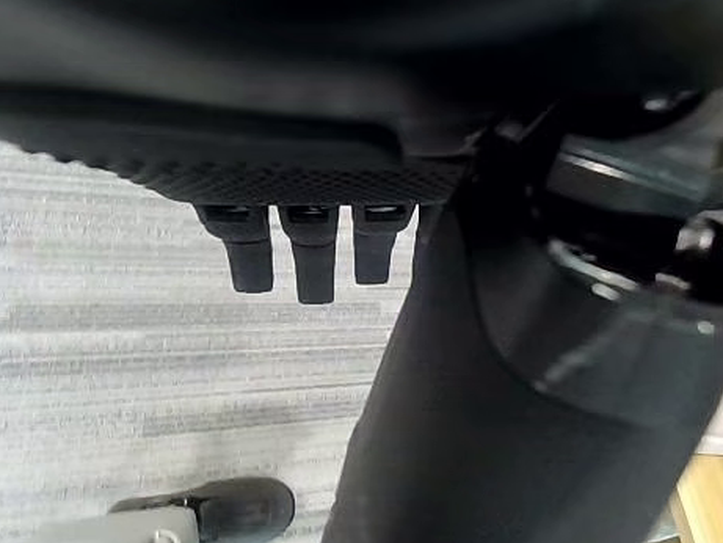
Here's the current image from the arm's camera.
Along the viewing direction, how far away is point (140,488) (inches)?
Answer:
21 inches
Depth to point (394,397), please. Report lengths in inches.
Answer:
3 inches
